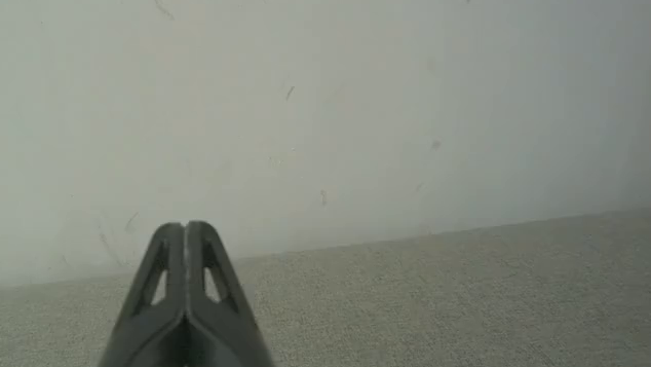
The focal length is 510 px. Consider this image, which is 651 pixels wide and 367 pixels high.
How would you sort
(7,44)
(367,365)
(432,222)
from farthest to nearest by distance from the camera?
1. (432,222)
2. (7,44)
3. (367,365)

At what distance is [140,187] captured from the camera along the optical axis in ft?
1.804

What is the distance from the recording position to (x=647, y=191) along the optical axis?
67.4 centimetres

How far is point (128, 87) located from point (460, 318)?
0.367 m

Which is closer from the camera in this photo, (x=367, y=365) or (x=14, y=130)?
(x=367, y=365)

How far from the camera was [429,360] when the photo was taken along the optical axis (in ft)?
1.062

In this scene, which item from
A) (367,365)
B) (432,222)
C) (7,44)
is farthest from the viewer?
(432,222)

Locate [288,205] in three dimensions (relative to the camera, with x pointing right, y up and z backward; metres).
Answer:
(-0.044, -0.025, -0.596)

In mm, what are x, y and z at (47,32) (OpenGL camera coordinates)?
(-273, 151, -454)

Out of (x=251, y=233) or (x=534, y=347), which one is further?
(x=251, y=233)

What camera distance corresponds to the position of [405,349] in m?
0.333

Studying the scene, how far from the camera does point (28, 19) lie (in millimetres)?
444

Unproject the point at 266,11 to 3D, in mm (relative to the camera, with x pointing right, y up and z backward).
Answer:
(-57, 168, -493)

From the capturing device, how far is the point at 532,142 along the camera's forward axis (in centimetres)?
61.5

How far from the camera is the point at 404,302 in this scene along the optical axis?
1.254ft

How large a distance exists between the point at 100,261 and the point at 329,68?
1.158 ft

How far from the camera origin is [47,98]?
48.2 cm

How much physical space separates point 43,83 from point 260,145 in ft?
0.789

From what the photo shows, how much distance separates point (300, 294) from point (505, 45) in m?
0.339

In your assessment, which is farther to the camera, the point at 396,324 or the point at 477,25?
the point at 477,25

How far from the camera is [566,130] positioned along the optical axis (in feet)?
2.025

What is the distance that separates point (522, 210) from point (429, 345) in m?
0.362

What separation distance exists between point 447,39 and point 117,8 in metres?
0.331
